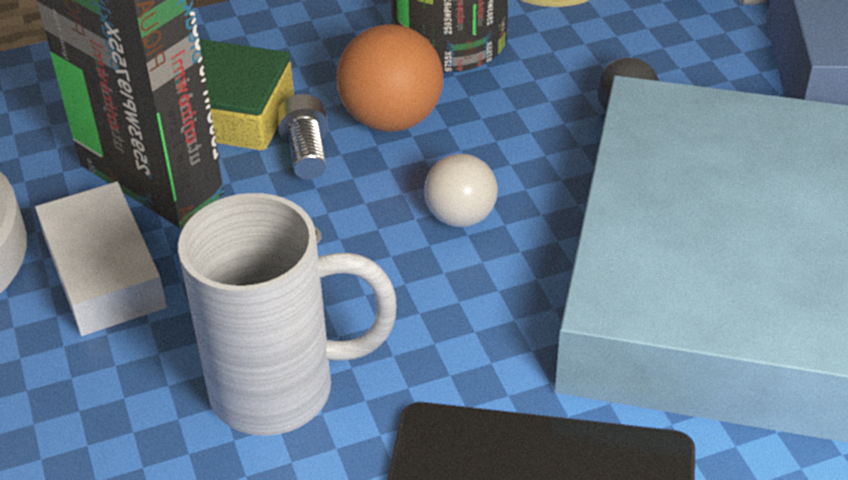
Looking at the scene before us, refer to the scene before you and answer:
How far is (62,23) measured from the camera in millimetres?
753

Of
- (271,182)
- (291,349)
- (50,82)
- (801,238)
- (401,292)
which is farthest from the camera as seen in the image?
(50,82)

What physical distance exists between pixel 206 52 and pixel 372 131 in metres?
0.118

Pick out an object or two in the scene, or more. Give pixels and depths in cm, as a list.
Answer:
- bolt (304,133): 82.8 cm
- ball (460,190): 77.3 cm

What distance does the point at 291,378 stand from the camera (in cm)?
67.3

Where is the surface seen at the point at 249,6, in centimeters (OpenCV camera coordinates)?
(-12.4, -16.6, 96.3)

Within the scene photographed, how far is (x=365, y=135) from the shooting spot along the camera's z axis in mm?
863

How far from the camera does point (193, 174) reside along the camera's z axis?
2.596ft

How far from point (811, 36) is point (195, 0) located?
1464 millimetres

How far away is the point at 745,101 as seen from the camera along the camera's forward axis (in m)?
0.801

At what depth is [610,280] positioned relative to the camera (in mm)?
701

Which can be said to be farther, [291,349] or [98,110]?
[98,110]

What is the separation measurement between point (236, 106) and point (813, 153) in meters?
0.343

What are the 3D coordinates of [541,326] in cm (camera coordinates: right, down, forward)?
(6.5, 4.8, 74.8)

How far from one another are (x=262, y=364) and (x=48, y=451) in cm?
12.8

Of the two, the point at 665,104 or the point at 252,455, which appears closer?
the point at 252,455

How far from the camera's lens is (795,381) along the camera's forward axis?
0.665 metres

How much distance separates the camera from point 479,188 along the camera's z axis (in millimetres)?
775
